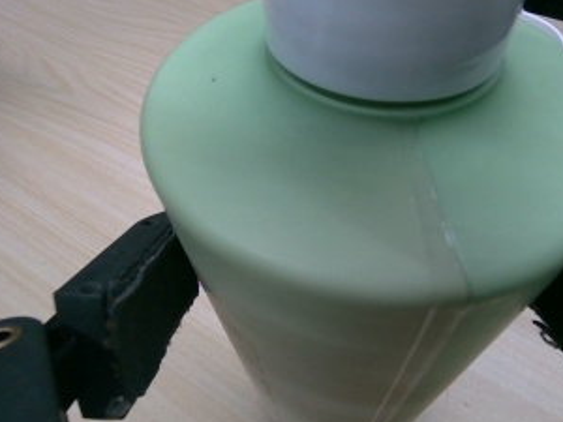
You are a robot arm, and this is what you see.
**What is the direct line distance between the point at (102,272) and the point at (29,272) (cm)? Leave out the unit.**
23.3

**Ranking the green bottle near (378,169) and the point at (530,385) by distance from the camera, which comes out farther?**
point at (530,385)

**Compute the norm of the vector from the point at (119,164) to the green bottle near (378,169). [cm] Leave out the unit.**
29.8

**What's the z-distance of the point at (102,272) from the camera (cm)? Leave out the unit.**
7.2

**From where this photo was taken, how far away is the point at (192,15) (cm)? Leave out the unit.**
44.9

